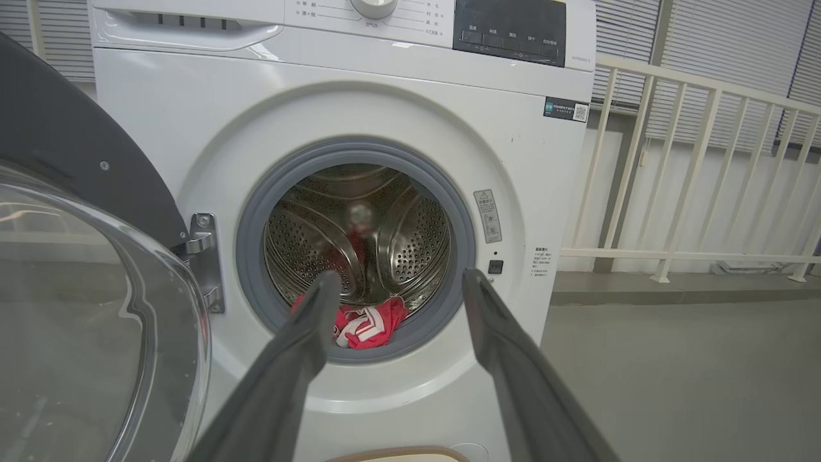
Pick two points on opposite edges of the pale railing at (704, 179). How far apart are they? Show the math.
Physical size ≈ 85.1 cm
Endpoints: (690, 259), (722, 81)
Apparent size = √((722 − 690)² + (259 − 81)²) = 181 px
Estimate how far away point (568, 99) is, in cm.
40.6
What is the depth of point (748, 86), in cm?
148.3
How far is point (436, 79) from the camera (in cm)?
37.4
